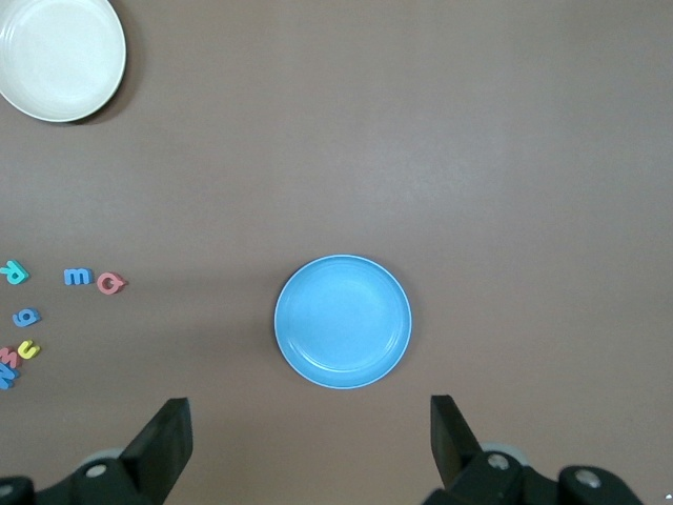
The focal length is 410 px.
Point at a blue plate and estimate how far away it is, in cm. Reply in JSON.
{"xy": [342, 309], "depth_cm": 60.0}
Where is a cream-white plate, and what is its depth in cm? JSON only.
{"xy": [61, 46], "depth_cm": 57.3}
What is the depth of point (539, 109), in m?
0.574
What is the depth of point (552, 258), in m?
0.593
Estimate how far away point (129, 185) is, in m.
0.594
